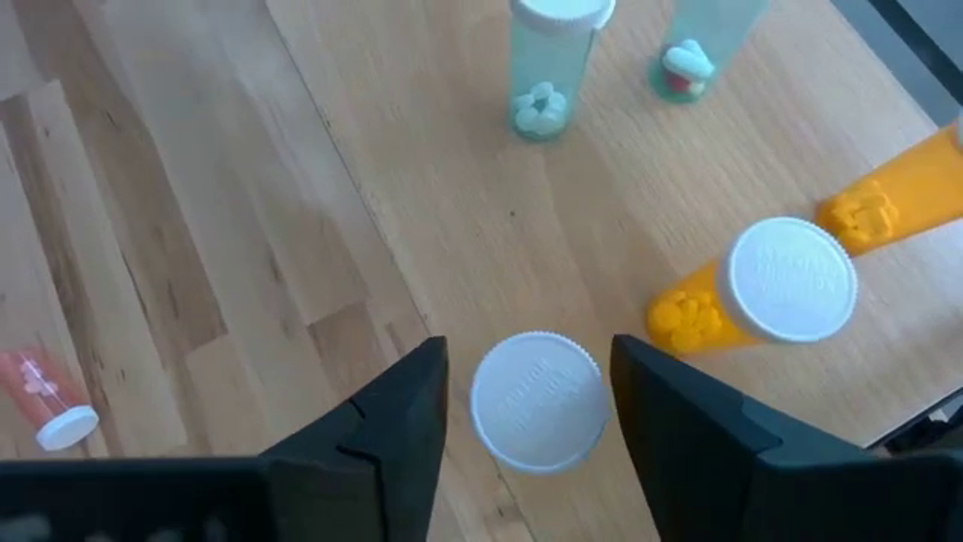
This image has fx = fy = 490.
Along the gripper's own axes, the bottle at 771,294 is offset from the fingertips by 4.5 centimeters to the right, 1.8 centimeters up and 0.8 centimeters back.
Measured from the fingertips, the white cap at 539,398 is 2.0 centimeters away.
